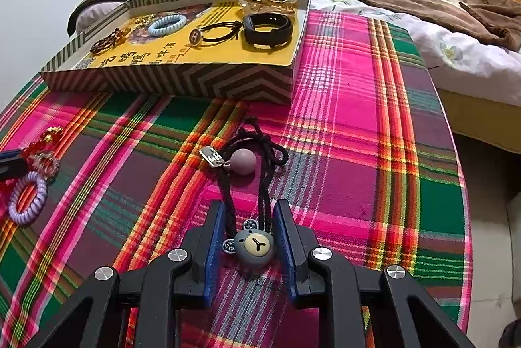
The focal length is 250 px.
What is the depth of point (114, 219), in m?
0.134
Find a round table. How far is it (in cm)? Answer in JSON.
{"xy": [444, 198], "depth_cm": 11.7}
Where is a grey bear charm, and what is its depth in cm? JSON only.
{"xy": [254, 244], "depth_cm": 10.7}
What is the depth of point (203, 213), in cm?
13.3
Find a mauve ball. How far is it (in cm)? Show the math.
Pixel: (243, 161)
Opposite edges: (242, 148), (242, 176)
Size in pixels = 176 - 148 = 28 px
True size ≈ 1.6 cm
Distance from the camera = focal length × true size / size in pixels = 250 × 1.6 / 28 = 14.3 cm
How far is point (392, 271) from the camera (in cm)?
6.2
